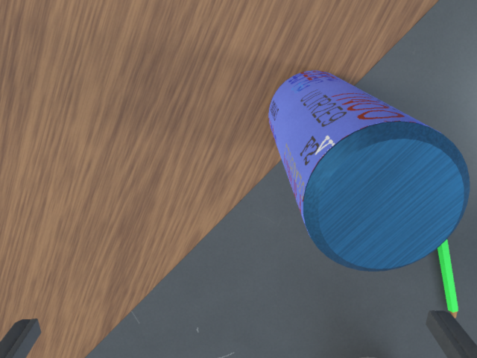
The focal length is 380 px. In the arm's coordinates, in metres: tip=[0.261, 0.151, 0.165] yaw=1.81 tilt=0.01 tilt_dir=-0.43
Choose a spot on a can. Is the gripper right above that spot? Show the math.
Can: pixel (366, 173)
Where the gripper would land: (233, 148)
Gap right in the picture ≈ 0.040 m
Gap up in the picture ≈ 0.036 m, ignoring height (the point only appears below the landing spot because of the viewpoint)
Picture right, in the arm's axes = (cos(yaw), sin(yaw)) = (cos(1.81), sin(1.81)) = (-0.237, 0.972)
Picture up, in the arm's axes = (-sin(yaw), cos(yaw)) = (-0.972, -0.237)
Move = gap right × picture right + gap up × picture up = 0.040 × (-0.237, 0.972) + 0.036 × (-0.972, -0.237) = (-0.044, 0.030) m
Target = tip + move = (0.261, 0.151) + (-0.044, 0.030) = (0.217, 0.181) m
Distance to move = √((-0.044)² + 0.030²) = 0.053 m
Lined up (within 0.02 m)? 0.053 ≥ 0.02, so no
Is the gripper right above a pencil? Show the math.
Pencil: pixel (448, 278)
Where the gripper would land: (233, 148)
Gap right in the picture ≈ 0.159 m
Gap up in the picture ≈ -0.100 m
Picture right, in the arm's axes = (cos(yaw), sin(yaw)) = (cos(1.81), sin(1.81)) = (-0.237, 0.972)
Picture up, in the arm's axes = (-sin(yaw), cos(yaw)) = (-0.972, -0.237)
Move = gap right × picture right + gap up × picture up = 0.159 × (-0.237, 0.972) + (-0.100) × (-0.972, -0.237) = (0.060, 0.178) m
Target = tip + move = (0.261, 0.151) + (0.060, 0.178) = (0.321, 0.329) m
Distance to move = √(0.060² + 0.178²) = 0.188 m
Lined up (within 0.02 m)? 0.188 ≥ 0.02, so no
